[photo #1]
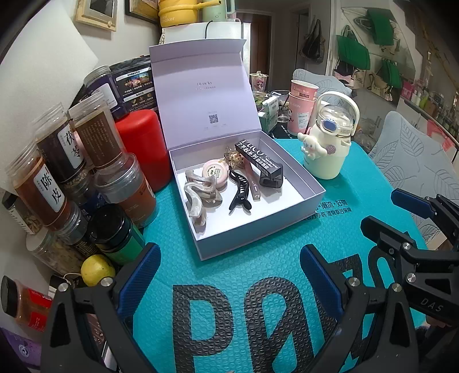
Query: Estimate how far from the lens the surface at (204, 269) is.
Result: 9.2 in
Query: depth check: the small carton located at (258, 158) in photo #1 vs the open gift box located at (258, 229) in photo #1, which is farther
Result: The small carton
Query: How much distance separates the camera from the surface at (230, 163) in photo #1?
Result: 14.4 in
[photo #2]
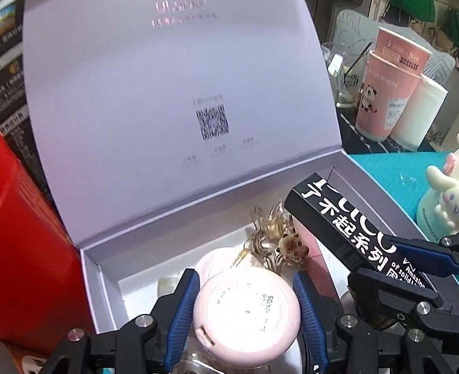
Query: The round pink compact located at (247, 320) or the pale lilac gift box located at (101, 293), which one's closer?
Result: The round pink compact
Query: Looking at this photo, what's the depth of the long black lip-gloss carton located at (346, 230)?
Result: 4.5 in
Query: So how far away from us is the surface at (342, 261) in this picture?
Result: 4.6 in
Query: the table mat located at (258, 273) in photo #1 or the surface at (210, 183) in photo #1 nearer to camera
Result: The table mat located at (258, 273) in photo #1
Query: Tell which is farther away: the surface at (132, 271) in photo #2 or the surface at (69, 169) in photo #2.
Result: The surface at (132, 271) in photo #2
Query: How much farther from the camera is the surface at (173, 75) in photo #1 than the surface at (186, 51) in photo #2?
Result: 7.0 in
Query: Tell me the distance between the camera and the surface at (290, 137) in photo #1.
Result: 20.2 in
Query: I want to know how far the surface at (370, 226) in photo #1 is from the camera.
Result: 4.1 in
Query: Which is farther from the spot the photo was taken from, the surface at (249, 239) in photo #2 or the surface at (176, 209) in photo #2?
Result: The surface at (249, 239) in photo #2
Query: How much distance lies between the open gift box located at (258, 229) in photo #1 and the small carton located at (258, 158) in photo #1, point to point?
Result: 5.5 in
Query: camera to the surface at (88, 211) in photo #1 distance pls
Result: 8.4 in
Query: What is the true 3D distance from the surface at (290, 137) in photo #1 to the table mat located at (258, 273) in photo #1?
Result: 17.2 in
